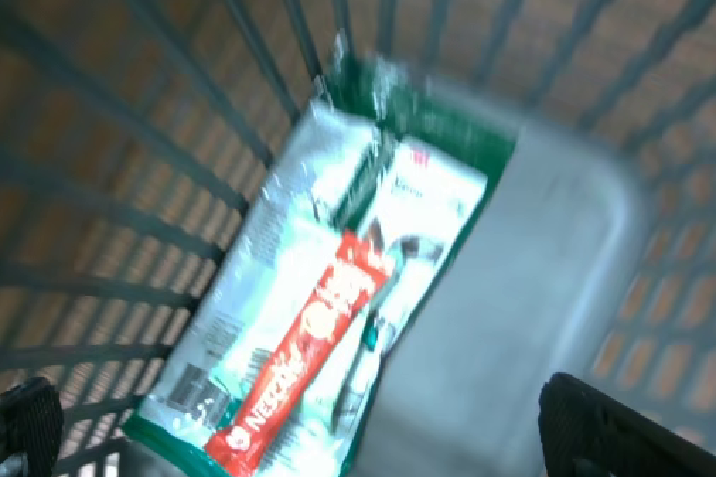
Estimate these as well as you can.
Q: Left of the end effector or right of it, where's the orange-red plastic snack packet at pixel (358, 273)?
A: right
Q: Fingertips: closer than 14 cm to the green packet at pixel (367, 88)?
A: no
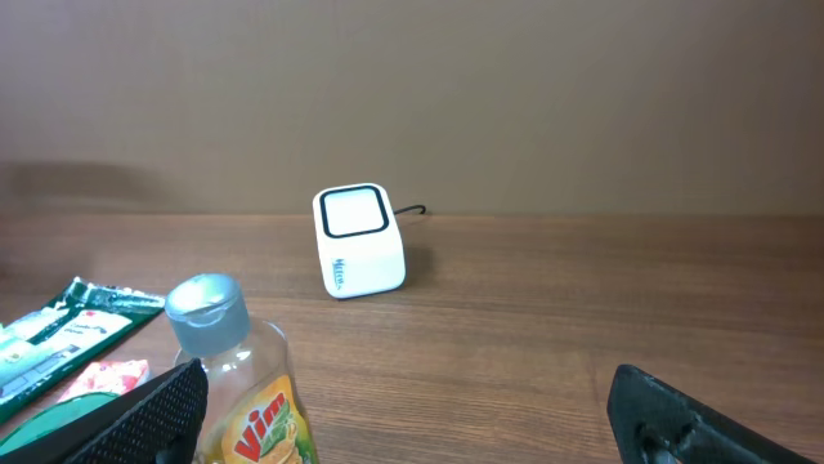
Q: Left of the end effector or right of it, where's the bottle?
A: left
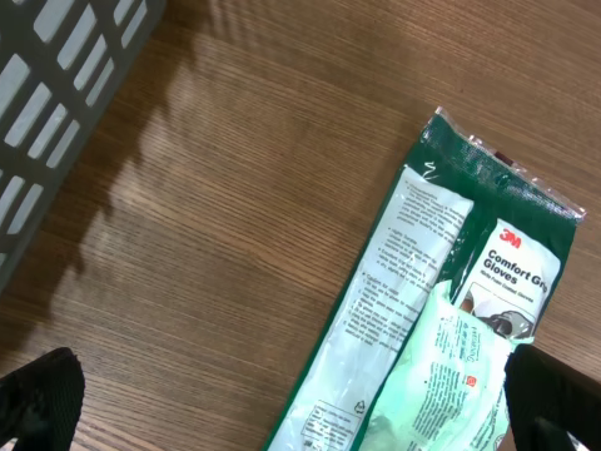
Q: Left of the end effector or right of it, where's the packet at pixel (460, 202)?
A: right
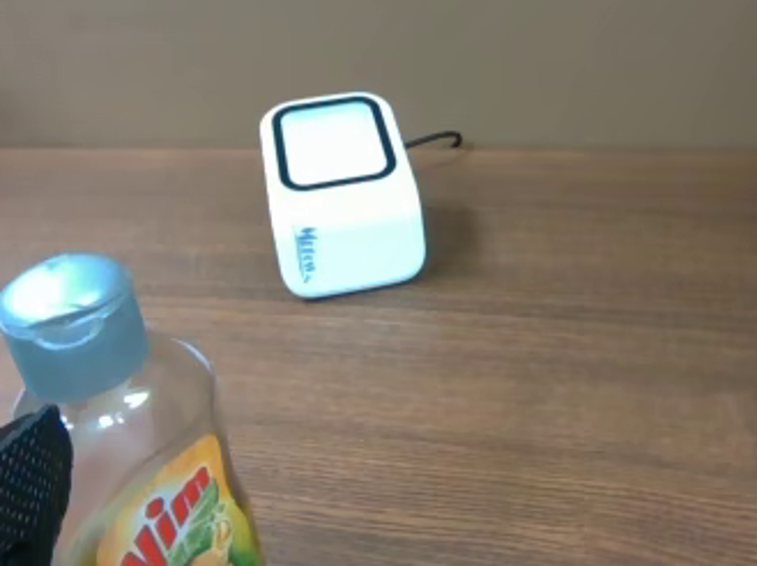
Q: Left of the end effector or right of it, where's the bottle?
A: left
